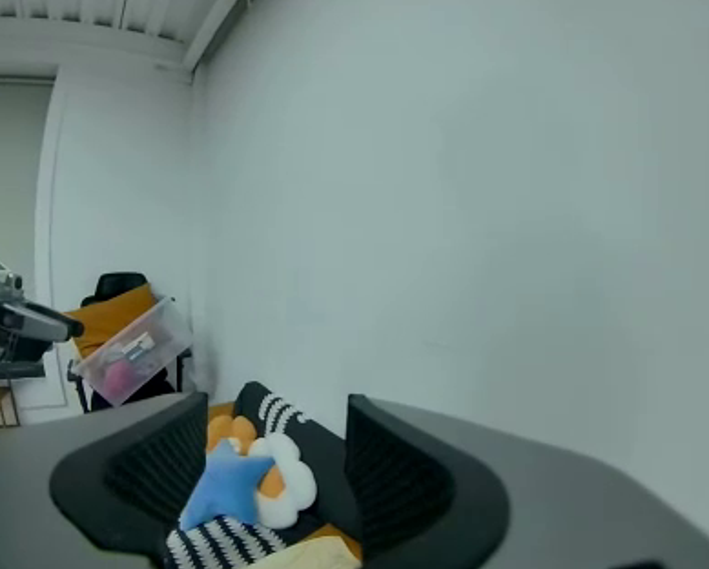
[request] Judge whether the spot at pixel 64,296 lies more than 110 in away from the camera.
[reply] Nope.
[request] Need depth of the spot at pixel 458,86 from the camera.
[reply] 22.1 in.
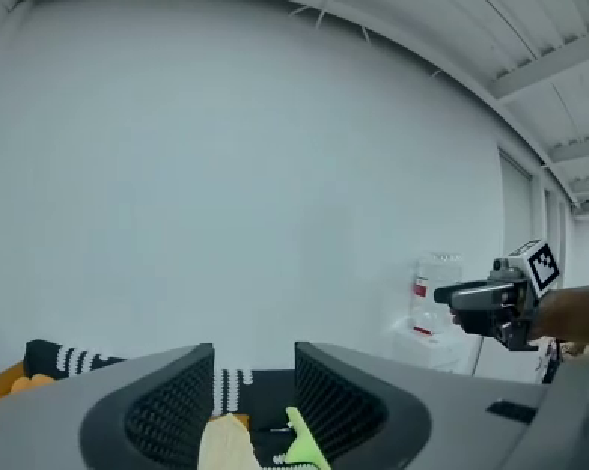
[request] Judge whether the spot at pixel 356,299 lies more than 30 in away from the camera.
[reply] Yep.
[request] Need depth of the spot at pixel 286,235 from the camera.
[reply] 42.8 in.
